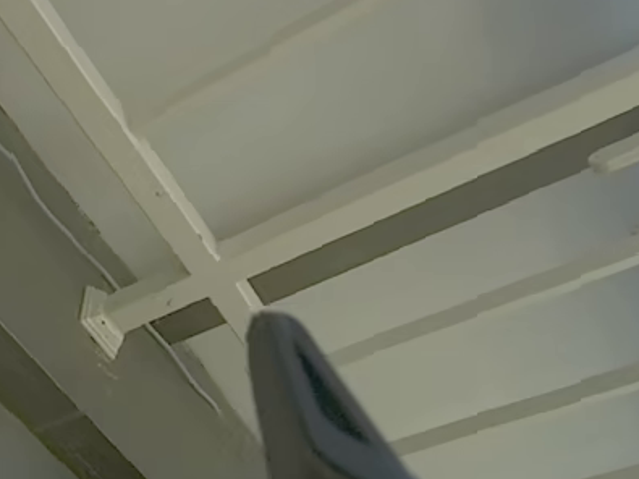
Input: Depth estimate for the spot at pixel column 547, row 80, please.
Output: 110.1 centimeters
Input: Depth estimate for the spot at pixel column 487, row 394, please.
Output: 134.0 centimeters
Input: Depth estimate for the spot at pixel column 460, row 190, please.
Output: 112.5 centimeters
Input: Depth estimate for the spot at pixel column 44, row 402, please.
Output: 81.2 centimeters
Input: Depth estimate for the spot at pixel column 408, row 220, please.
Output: 113.9 centimeters
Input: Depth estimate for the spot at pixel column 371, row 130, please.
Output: 111.8 centimeters
